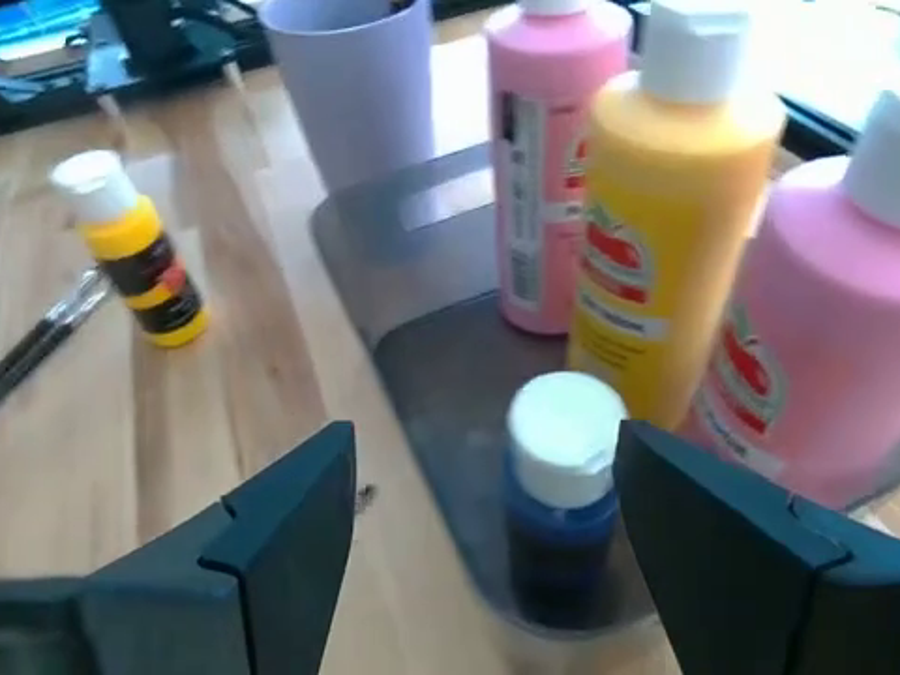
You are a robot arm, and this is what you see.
> In the real world, how long is the yellow-labelled bottle at (119, 224)?
approximately 9.9 cm
> What's the yellow-labelled bottle at (119, 224)'s width?
approximately 3.1 cm
> what is distance of the yellow-labelled bottle at (119, 224) to the camera
approximately 26.1 cm
